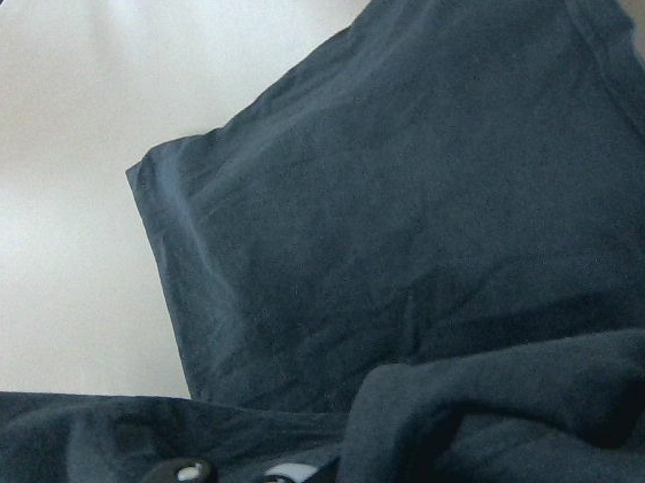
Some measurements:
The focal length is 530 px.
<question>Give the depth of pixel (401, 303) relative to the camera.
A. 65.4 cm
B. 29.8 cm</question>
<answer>B. 29.8 cm</answer>
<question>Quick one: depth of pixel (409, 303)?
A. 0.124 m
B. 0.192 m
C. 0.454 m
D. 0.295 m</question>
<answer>D. 0.295 m</answer>
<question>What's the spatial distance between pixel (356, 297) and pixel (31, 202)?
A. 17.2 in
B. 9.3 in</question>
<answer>A. 17.2 in</answer>
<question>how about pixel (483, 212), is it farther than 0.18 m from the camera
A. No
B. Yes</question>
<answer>B. Yes</answer>
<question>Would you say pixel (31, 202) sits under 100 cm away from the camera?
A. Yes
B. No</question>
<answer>A. Yes</answer>
